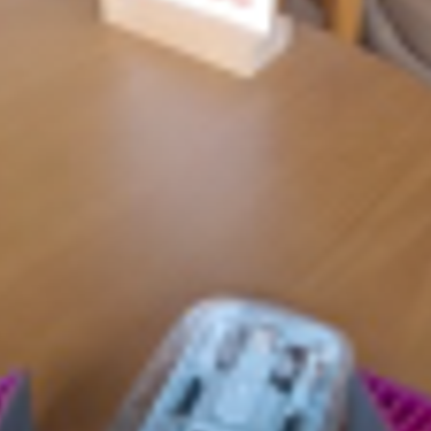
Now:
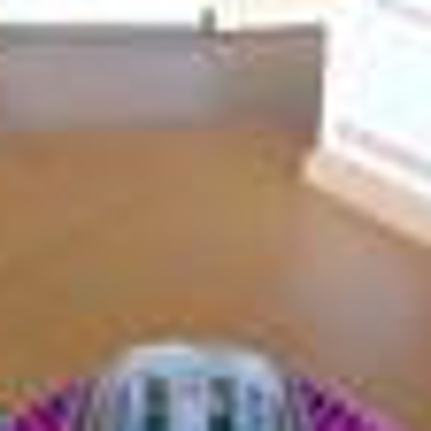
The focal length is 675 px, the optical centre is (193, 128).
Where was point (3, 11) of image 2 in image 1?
out of view
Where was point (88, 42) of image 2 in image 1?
out of view
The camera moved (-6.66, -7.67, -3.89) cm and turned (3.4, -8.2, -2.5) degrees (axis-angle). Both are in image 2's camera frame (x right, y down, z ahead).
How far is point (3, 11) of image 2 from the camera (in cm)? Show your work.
In image 1: out of view, so can't triangulate
Depth by eye ≈ 88.3 cm
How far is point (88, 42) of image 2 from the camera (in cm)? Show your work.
In image 1: out of view, so can't triangulate
Depth by eye ≈ 85.7 cm
